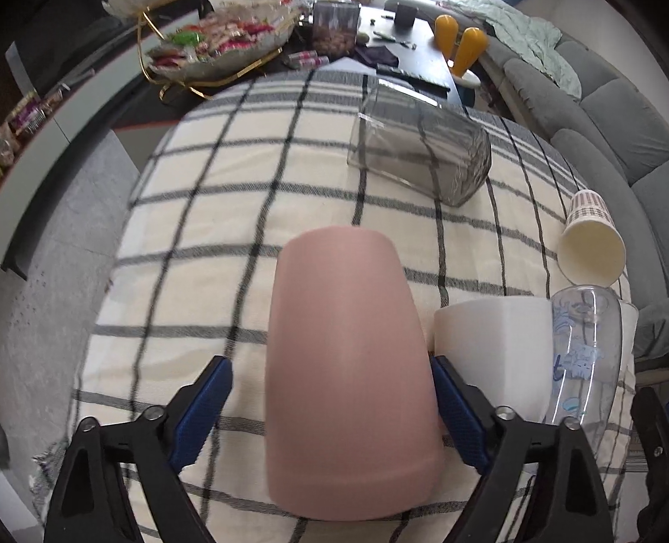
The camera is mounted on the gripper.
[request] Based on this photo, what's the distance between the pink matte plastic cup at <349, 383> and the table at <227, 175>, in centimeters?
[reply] 17.2 centimeters.
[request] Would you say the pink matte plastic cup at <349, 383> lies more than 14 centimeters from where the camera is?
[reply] No.
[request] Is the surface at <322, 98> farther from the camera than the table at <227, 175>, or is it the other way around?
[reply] The surface at <322, 98>.
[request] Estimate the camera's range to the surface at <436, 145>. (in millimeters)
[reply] 154 millimeters.
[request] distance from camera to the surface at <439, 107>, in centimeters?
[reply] 15.4 centimeters.
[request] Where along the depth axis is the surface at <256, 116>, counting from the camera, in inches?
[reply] 8.3 inches.
